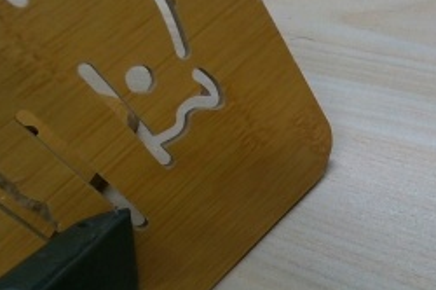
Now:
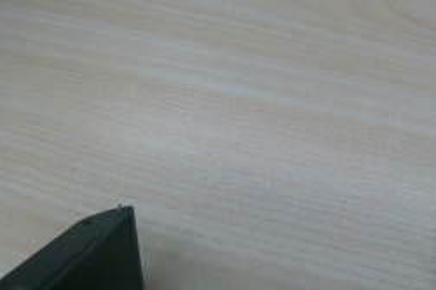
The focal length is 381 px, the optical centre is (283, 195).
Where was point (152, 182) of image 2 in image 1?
[353, 243]
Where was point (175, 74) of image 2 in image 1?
[365, 123]
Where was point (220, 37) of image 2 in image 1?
[410, 82]
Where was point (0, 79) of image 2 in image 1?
hidden
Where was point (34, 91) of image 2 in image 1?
hidden
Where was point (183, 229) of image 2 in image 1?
out of view
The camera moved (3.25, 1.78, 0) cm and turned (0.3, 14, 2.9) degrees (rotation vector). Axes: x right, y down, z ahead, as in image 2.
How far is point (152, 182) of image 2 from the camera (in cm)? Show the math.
Match in image 1: (353, 243)
Lens distortion: small
With the camera's turn undone = (353, 243) rotated by (-0.3, -14, -2.9) degrees = (262, 243)
Shift in x = 262 - 152 = 110 px
Pixels from centre = 262 - 283 = -21 px
Depth = (focal length * move right - pixels from centre * move ahead) / shift = (381 * 3.25 - (-21) * 0) / 110 = (1238.25 - 0) / 110 = 1238.25 / 110 = 11.3 cm
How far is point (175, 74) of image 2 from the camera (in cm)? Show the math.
Match in image 1: (365, 123)
Lens distortion: small
With the camera's turn undone = (365, 123) rotated by (-0.3, -14, -2.9) degrees = (267, 125)
Shift in x = 267 - 175 = 92 px
Pixels from centre = 267 - 283 = -16 px
Depth = (focal length * move right - pixels from centre * move ahead) / shift = (381 * 3.25 - (-16) * 0) / 92 = (1238.25 - 0) / 92 = 1238.25 / 92 = 13.5 cm
